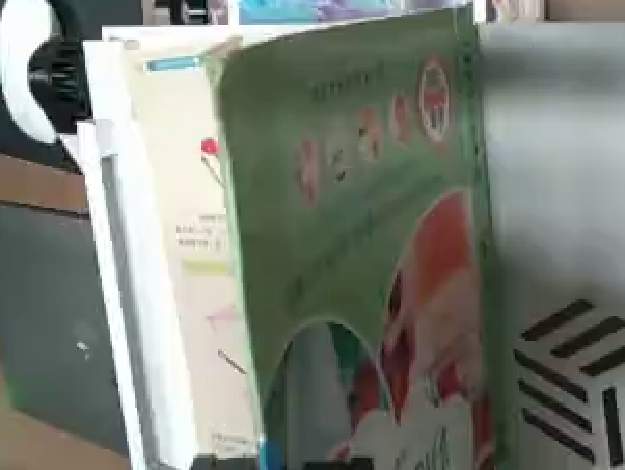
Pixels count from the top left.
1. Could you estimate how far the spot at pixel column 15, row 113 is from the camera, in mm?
628 mm
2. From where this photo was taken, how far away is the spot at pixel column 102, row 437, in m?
0.701 m
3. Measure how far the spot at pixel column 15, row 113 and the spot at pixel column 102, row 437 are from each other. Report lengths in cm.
28.4 cm
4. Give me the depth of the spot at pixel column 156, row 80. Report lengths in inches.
14.2 in
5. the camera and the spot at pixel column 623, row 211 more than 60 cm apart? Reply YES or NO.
NO
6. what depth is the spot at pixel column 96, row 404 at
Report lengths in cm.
69.1 cm
